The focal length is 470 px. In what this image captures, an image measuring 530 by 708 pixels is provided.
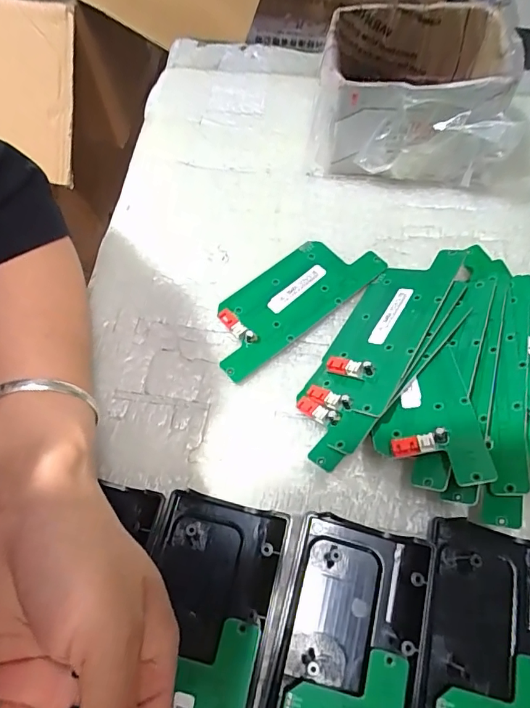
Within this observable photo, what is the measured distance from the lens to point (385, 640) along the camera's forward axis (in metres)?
0.238

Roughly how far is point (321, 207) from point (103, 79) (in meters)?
0.610

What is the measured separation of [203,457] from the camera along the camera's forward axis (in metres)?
0.282

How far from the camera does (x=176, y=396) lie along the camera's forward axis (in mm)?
298

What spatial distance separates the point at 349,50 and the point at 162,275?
228 millimetres

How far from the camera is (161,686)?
0.592ft

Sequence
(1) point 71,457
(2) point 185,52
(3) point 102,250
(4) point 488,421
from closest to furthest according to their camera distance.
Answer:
1. (1) point 71,457
2. (4) point 488,421
3. (3) point 102,250
4. (2) point 185,52

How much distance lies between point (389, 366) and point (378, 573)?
11.3 centimetres

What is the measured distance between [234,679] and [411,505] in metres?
0.128

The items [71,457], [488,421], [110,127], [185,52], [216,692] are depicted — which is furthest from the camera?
[110,127]

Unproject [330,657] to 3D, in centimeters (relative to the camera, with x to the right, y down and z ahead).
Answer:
(3.3, 15.2, 23.5)

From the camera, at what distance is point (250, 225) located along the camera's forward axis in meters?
0.354

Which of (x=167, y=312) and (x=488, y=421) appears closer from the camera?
(x=488, y=421)

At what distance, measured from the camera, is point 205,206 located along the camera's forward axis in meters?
0.366

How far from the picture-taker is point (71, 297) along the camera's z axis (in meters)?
0.268

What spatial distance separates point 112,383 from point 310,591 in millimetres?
168

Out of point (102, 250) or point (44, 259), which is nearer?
point (44, 259)

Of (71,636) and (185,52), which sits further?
(185,52)

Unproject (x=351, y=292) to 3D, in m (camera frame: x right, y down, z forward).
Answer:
(0.060, -0.043, 0.325)

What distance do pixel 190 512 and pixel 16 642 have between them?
0.330 feet

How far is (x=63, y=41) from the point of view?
643mm

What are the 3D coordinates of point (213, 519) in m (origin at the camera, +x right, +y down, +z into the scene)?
(-0.029, 0.092, 0.262)

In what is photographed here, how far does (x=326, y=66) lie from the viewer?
0.326 m
